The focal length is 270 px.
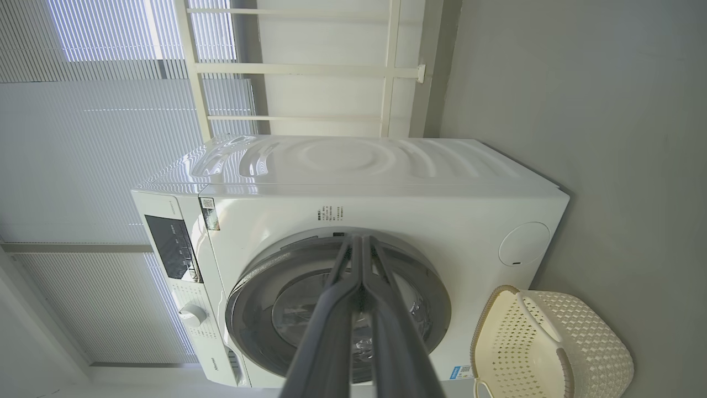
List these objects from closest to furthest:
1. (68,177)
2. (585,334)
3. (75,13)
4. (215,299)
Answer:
(585,334)
(215,299)
(75,13)
(68,177)

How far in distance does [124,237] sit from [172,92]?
2.355 ft

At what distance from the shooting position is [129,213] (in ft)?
3.876

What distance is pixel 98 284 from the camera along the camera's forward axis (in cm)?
130.0

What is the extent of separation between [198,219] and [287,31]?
84.5 centimetres

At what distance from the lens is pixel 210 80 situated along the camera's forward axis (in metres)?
1.004

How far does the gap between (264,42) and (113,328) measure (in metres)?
1.660

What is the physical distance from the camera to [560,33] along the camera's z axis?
20.64 inches

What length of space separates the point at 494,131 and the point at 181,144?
1149mm

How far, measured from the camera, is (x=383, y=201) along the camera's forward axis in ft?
1.474

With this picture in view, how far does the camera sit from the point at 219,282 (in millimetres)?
513

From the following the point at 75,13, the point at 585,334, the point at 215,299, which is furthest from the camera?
the point at 75,13

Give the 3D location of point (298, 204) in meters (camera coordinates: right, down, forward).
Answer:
(-0.091, 0.011, 0.454)

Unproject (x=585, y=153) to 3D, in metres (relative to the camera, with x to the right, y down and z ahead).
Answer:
(0.425, -0.081, 0.485)

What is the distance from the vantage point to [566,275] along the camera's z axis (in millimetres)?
519

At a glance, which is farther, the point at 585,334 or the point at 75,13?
the point at 75,13

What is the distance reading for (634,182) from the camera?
0.397 metres

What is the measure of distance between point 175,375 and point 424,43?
2.226 meters

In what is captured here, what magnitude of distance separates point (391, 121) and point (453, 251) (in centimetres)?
82.0

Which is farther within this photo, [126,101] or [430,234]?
[126,101]

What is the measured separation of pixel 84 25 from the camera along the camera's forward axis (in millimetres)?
896

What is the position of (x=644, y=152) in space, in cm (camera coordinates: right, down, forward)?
(43.0, -6.7, 38.0)

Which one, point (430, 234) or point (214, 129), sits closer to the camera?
point (430, 234)
